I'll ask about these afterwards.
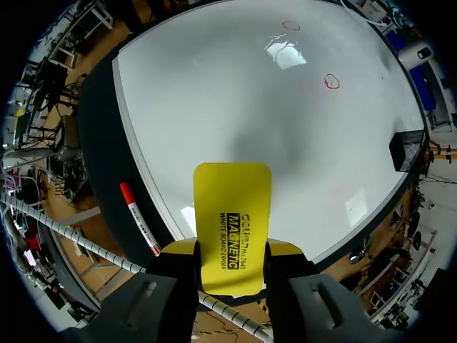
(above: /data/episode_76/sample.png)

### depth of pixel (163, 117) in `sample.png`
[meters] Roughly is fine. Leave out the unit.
0.19

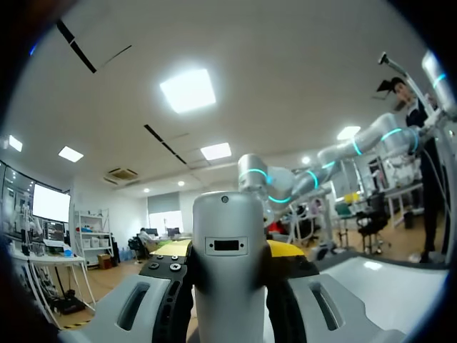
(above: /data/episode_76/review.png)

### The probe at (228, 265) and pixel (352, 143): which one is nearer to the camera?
probe at (228, 265)

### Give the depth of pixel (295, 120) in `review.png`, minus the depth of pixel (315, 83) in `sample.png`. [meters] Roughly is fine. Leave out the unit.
2.49

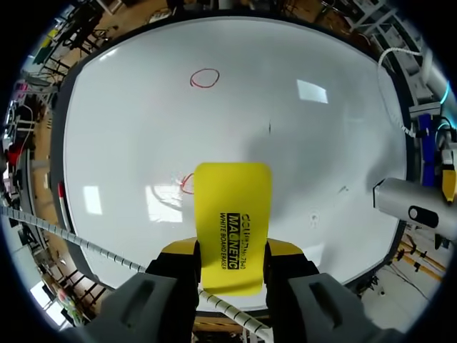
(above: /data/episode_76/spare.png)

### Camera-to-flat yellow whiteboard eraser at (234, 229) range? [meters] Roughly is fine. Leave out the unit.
0.09

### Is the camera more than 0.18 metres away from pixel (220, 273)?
no

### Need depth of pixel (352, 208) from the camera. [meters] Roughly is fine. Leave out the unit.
0.20

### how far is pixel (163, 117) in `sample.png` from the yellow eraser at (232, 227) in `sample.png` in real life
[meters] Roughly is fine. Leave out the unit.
0.19

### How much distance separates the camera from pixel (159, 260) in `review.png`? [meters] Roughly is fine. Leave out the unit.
0.07

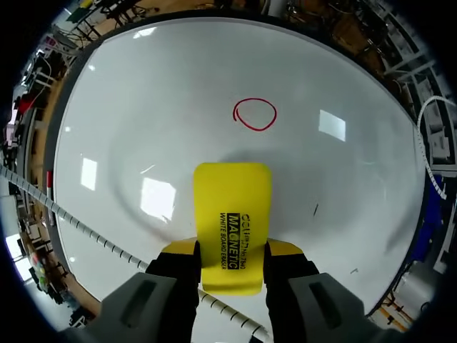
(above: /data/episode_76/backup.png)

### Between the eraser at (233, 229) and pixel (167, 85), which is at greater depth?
pixel (167, 85)

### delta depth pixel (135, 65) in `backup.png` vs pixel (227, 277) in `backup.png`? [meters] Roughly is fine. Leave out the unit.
0.04

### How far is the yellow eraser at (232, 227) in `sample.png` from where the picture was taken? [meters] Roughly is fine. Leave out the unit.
0.09

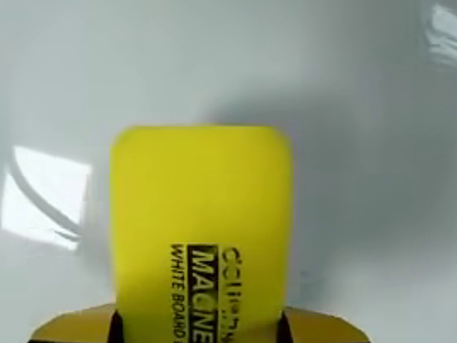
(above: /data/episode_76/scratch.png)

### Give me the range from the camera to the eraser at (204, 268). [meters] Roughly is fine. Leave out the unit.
0.09

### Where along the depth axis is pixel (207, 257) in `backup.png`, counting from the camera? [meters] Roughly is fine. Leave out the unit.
0.09

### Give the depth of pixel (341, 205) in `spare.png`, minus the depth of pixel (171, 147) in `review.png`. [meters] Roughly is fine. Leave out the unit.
-2.70

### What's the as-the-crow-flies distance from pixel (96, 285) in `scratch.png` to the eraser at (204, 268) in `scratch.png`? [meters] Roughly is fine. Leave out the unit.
0.11

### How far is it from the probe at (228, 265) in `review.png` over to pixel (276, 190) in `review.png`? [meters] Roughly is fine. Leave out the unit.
0.49

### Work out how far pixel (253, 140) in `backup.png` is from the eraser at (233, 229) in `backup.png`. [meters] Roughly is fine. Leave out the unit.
0.08

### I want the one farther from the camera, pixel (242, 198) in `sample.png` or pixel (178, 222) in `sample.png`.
pixel (178, 222) in `sample.png`

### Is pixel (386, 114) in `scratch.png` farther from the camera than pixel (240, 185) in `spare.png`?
yes

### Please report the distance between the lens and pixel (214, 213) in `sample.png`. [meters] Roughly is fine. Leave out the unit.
0.09

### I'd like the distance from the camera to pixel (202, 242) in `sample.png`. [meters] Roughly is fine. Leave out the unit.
0.09

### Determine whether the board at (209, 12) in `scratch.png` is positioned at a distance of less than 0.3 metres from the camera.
yes

